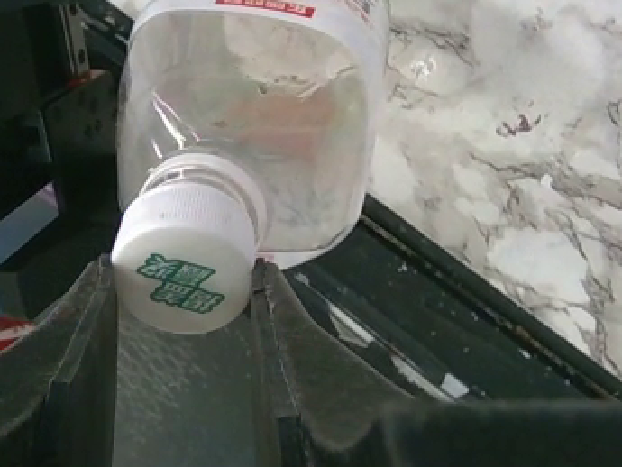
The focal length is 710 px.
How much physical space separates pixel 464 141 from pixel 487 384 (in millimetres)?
157

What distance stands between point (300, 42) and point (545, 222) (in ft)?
0.89

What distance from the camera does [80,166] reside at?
0.27m

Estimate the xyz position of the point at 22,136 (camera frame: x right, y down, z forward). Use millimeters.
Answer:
(-107, -36, 250)

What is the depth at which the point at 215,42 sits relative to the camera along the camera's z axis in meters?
0.19

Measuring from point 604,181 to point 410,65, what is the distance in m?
0.13

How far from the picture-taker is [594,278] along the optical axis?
1.364ft

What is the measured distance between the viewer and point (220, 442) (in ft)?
2.04

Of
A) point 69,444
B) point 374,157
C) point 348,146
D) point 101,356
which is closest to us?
point 69,444

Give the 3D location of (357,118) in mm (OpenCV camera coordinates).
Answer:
(13, -33, 201)

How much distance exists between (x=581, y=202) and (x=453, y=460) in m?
0.39

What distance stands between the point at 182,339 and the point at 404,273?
226 mm

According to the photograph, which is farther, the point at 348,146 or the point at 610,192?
the point at 610,192

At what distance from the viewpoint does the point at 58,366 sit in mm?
92

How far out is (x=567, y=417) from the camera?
0.04 meters

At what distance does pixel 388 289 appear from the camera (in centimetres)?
48.9

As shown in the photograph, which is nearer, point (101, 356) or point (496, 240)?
point (101, 356)

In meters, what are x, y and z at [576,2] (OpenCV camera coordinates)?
(0.137, -0.120, 0.377)

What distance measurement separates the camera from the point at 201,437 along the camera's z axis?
0.64m

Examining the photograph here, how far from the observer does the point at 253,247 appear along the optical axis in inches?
5.82

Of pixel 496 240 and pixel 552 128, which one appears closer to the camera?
pixel 552 128

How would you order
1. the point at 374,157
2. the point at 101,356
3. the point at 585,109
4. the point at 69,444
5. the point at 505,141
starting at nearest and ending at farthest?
the point at 69,444, the point at 101,356, the point at 585,109, the point at 505,141, the point at 374,157

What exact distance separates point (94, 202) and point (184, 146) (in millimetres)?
87
